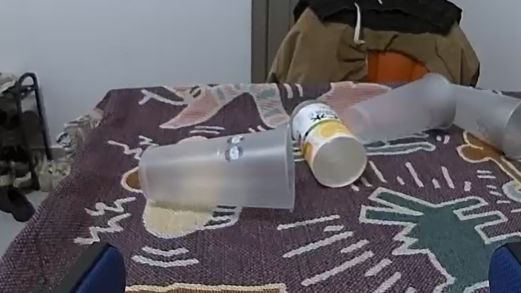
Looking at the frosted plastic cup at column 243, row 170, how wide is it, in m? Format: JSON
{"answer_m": 0.068}
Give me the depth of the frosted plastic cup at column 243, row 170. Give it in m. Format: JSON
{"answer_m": 0.405}
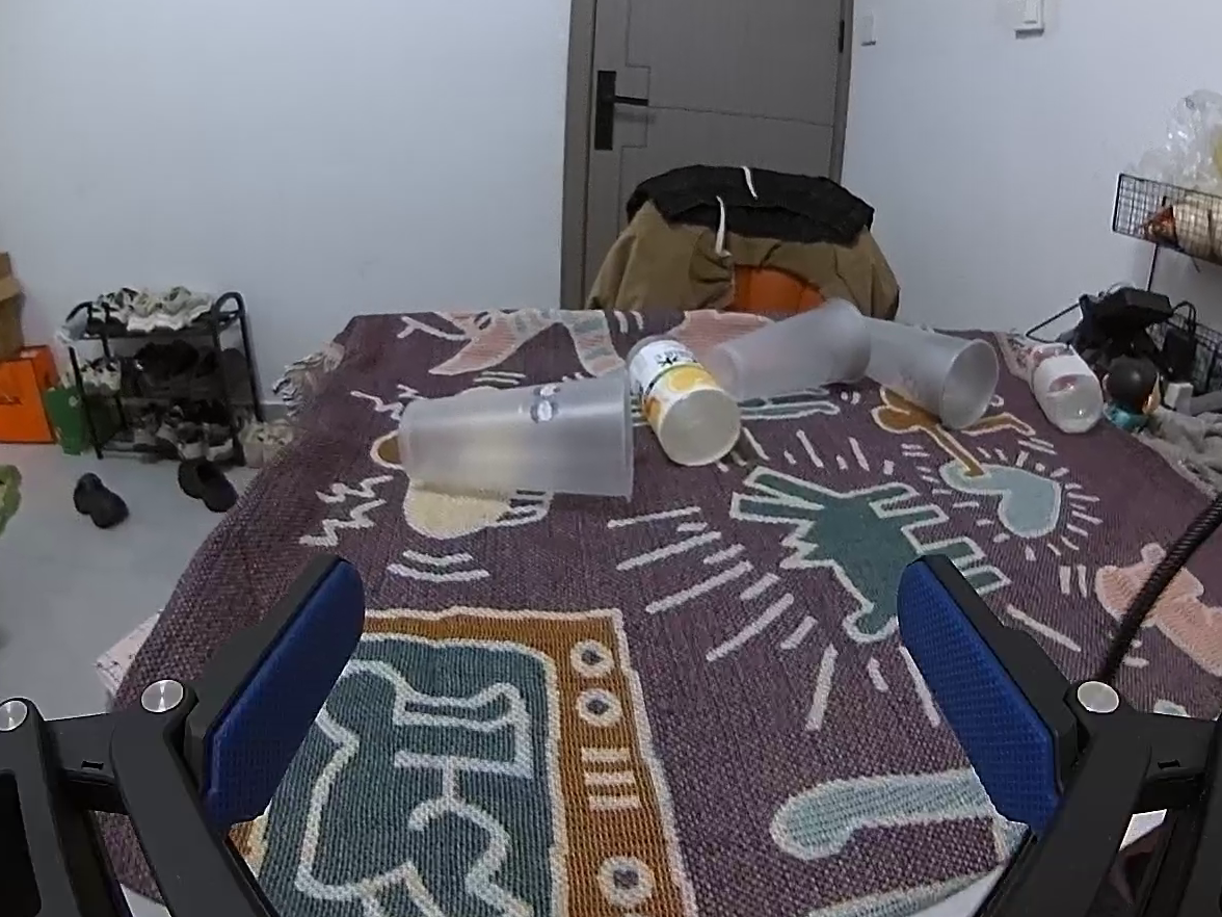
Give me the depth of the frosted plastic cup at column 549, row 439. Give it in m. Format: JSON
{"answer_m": 0.399}
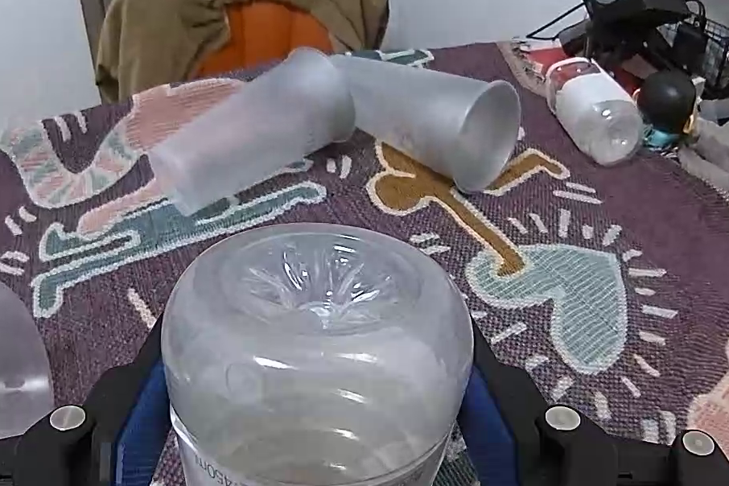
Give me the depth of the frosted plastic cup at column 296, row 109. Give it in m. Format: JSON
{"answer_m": 0.375}
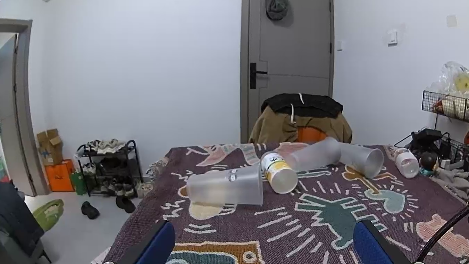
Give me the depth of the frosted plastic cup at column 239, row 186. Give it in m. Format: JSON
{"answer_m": 0.408}
